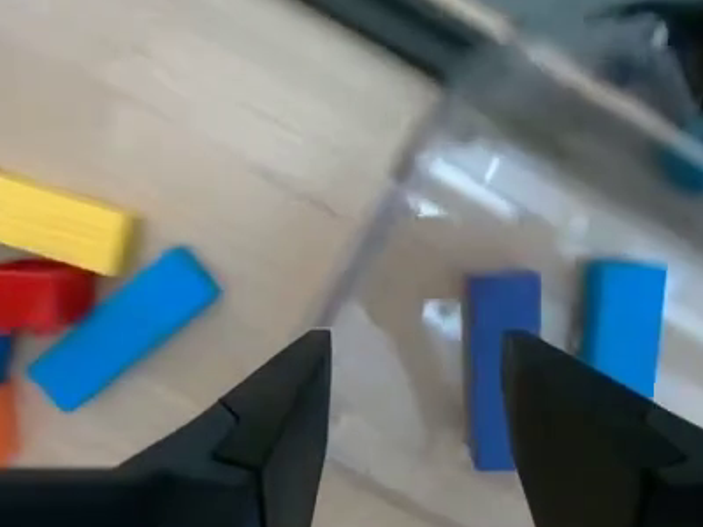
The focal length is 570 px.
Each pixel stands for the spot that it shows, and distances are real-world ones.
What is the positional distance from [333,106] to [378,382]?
11.0cm

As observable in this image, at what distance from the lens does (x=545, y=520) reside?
0.083 metres

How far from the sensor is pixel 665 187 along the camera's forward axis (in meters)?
0.205

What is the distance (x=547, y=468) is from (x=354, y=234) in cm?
14.9

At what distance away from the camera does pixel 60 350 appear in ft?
0.716

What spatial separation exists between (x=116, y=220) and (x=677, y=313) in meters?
0.219

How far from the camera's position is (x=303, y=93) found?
216 millimetres

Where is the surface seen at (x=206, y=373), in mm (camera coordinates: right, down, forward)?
(-59, 44, 232)

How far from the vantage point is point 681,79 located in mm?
201

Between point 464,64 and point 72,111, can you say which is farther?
point 72,111

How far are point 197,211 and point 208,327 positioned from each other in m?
0.046

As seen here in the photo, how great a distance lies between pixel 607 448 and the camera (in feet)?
0.216

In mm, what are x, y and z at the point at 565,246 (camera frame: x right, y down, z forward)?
(83, -7, 221)

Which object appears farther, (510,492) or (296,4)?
(510,492)

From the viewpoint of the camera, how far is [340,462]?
236 millimetres

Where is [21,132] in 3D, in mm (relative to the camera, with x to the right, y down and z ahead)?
(-128, -51, 221)

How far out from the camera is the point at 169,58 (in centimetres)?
21.6

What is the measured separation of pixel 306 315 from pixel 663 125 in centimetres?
14.9

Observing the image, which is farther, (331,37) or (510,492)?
(510,492)

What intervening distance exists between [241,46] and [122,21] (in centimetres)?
4.6

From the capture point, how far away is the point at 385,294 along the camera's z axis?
226 mm
